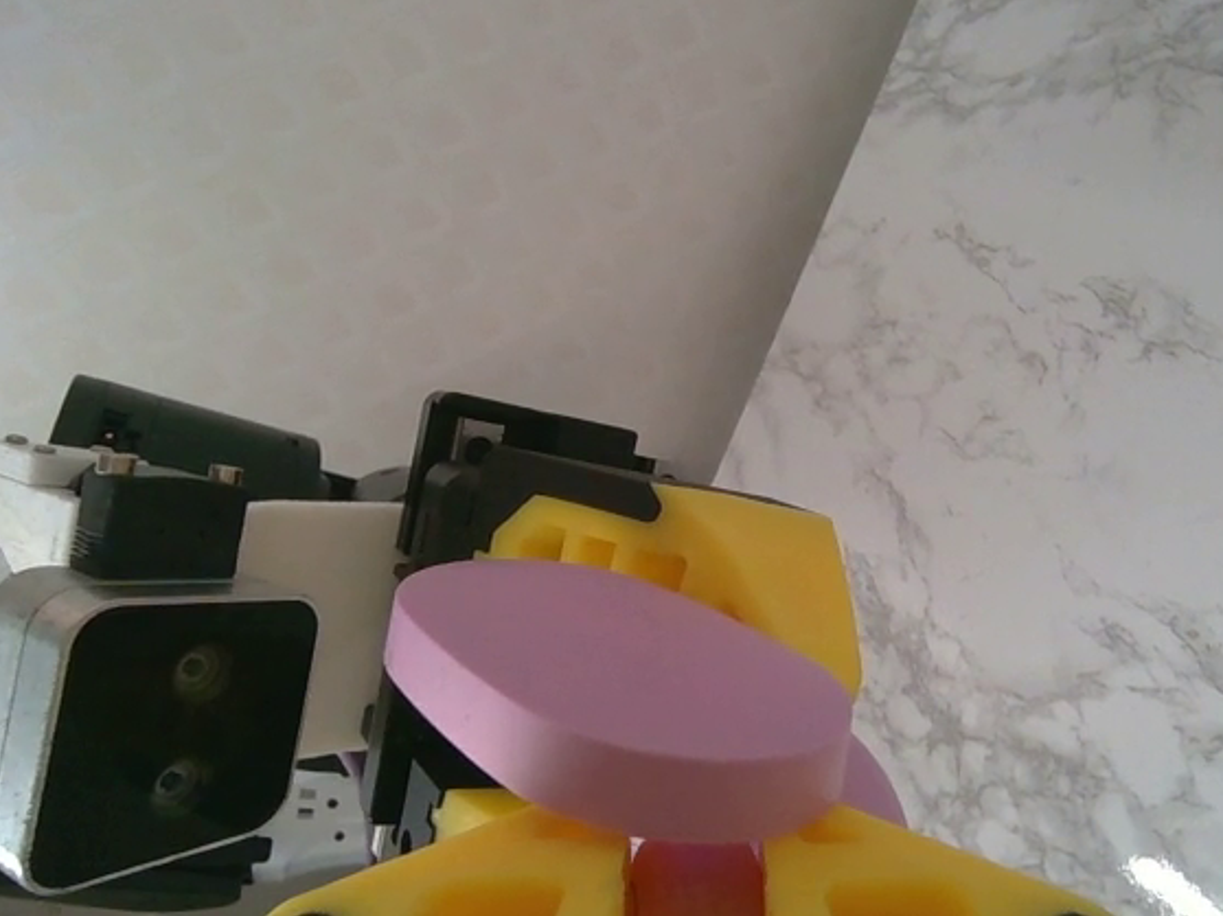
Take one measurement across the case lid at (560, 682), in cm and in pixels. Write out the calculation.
True span ~ 5.0 cm
Opposite edges: (390, 623), (843, 781)
Span in the image = sqrt((843 - 390)**2 + (781 - 623)**2) = 480 px
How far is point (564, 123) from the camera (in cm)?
66.9
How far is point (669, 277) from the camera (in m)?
0.76
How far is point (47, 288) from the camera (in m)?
0.57
